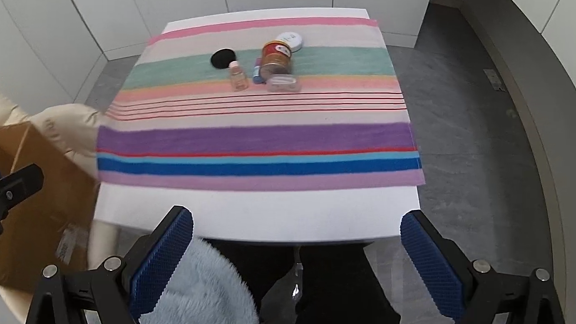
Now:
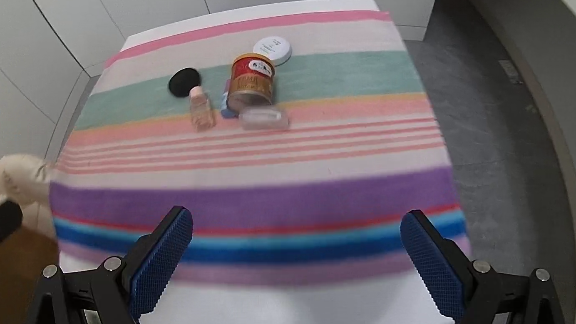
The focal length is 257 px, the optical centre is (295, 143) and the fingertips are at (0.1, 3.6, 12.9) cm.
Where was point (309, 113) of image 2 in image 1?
[314, 83]
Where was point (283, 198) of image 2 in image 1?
[293, 133]
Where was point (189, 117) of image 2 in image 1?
[228, 81]
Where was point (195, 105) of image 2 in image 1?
[234, 73]
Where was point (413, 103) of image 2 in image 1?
[387, 82]
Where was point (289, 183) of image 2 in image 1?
[298, 124]
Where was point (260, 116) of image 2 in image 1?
[282, 80]
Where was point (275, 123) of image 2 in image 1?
[291, 86]
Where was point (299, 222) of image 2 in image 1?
[304, 148]
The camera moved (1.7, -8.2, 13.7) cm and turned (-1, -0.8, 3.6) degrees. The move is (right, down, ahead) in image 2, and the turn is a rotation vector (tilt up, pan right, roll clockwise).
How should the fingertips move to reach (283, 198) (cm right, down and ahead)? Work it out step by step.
In image 1: (293, 133)
Lens distortion: small
With the camera's turn undone = (293, 133) rotated by (1, 0.8, -3.6) degrees = (296, 129)
Disparity in y = 129 − 198 = -69 px
Pixels from centre = 129 − 143 = -14 px
Depth = (focal length × move down − pixels from centre × move ahead) / disparity = (257 × (-8.2) − (-14) × 13.7) / (-69) = (-2107.4 − (-191.8)) / (-69) = -1915.6 / (-69) = 27.8 cm
Right of the camera ≈ -1.4 cm
Down from the camera ≈ 6.1 cm
From the fingertips = (right, down, depth) − fingertips = (-1.4, 6.1, 27.8) − (0.1, 3.6, 12.9) = (-1.5, 2.5, 14.9) cm
Would the fingertips close on that exact spot? no
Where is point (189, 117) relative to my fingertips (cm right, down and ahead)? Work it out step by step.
In image 1: (228, 81)
Lens distortion: too large to triangulate
Depth ≈ 33.3 cm
Right of the camera ≈ -14.7 cm
Down from the camera ≈ -3.6 cm
From the fingertips = (right, down, depth) − fingertips = (-14.7, -3.6, 33.3) − (0.1, 3.6, 12.9) = (-14.8, -7.2, 20.4) cm
Would the fingertips close on that exact spot? no
